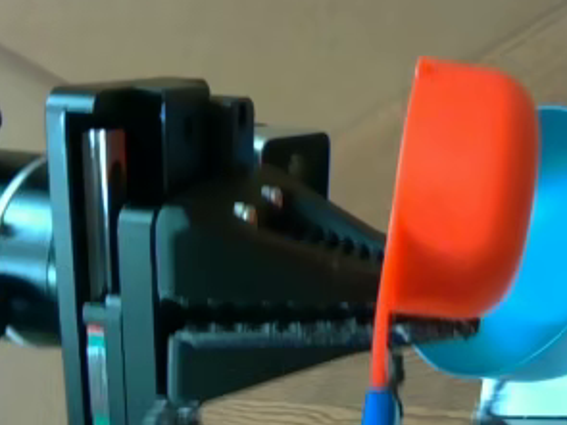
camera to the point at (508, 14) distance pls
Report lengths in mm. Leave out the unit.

578

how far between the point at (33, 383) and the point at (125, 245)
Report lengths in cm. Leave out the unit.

89.5

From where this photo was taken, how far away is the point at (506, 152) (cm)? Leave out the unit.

13.0

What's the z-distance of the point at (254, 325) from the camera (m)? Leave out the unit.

0.150

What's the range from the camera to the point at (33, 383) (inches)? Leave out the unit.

37.1

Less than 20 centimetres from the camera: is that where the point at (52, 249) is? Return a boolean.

true

